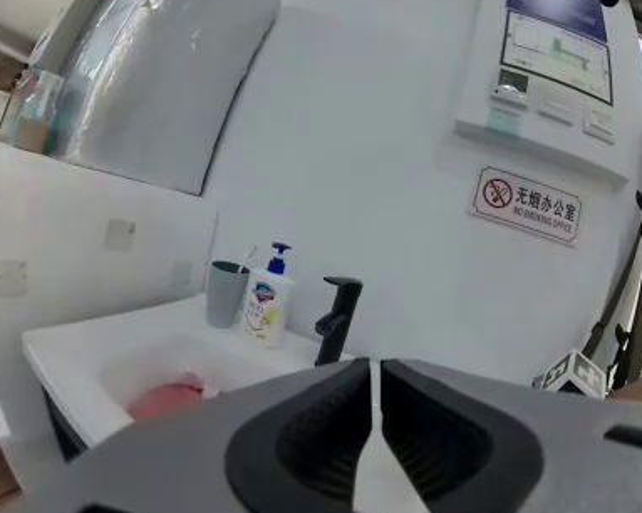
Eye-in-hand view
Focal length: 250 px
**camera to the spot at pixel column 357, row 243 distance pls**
546 mm

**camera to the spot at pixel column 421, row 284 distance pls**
498 mm

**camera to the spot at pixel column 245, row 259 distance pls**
642 mm

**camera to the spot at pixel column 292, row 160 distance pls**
602 mm

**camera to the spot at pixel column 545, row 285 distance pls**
400 mm

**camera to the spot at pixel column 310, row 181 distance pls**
584 mm

